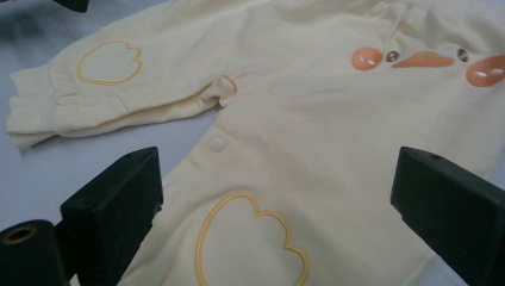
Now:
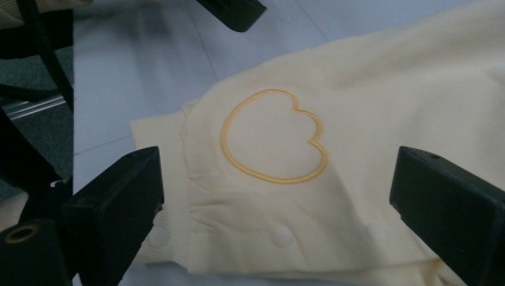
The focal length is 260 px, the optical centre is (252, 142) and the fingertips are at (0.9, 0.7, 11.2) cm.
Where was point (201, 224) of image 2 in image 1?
[60, 105]
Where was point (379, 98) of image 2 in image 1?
[181, 33]
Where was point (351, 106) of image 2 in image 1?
[163, 40]
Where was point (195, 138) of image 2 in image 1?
[56, 70]
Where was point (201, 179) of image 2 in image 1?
[62, 89]
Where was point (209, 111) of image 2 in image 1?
[67, 59]
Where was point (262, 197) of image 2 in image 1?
[102, 89]
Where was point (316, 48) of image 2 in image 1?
[137, 13]
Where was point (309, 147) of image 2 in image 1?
[132, 62]
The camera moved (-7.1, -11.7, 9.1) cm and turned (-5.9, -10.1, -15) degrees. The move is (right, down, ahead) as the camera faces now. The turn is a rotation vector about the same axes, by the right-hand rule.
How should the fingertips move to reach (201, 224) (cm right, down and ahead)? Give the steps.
Match in image 1: (60, 105)
Lens distortion: small
With the camera's turn undone = (60, 105) rotated by (5.9, 10.1, 15) degrees = (136, 43)
Parallax in y = 43 - 224 = -181 px
Pixels from centre = 43 - 142 = -99 px
Depth = (focal length * move down - pixels from centre * move ahead) / parallax = (260 * (-11.7) - (-99) * 9.1) / (-181) = (-3042 - (-900.9)) / (-181) = -2141.1 / (-181) = 11.8 cm
Right of the camera = (x - centre x) * depth / focal length = (201 - 252) * 11.8 / 260 = -2.3 cm
Down from the camera = (y - centre y) * depth / focal length = (224 - 142) * 11.8 / 260 = 3.7 cm
From the fingertips = (right, down, depth) - fingertips = (-2.3, 3.7, 11.8) - (0.9, 0.7, 11.2) = (-3.2, 3.0, 0.6) cm
Would the fingertips close on that exact spot? no
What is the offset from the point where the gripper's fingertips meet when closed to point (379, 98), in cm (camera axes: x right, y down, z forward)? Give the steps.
Match in image 1: (181, 33)
Lens distortion: small
With the camera's turn undone = (181, 33) rotated by (5.9, 10.1, 15) degrees = (260, -6)
Parallax in x = 260 - 379 = -119 px
Pixels from centre = 260 - 252 = 8 px
Depth = (focal length * move right - pixels from centre * move ahead) / parallax = (260 * (-7.1) - 8 * 9.1) / (-119) = (-1846 - 72.8) / (-119) = -1918.8 / (-119) = 16.1 cm
Right of the camera = (x - centre x) * depth / focal length = (379 - 252) * 16.1 / 260 = 7.9 cm
Down from the camera = (y - centre y) * depth / focal length = (98 - 142) * 16.1 / 260 = -2.7 cm
From the fingertips = (right, down, depth) - fingertips = (7.9, -2.7, 16.1) - (0.9, 0.7, 11.2) = (7.0, -3.4, 4.9) cm
Would the fingertips close on that exact spot? no
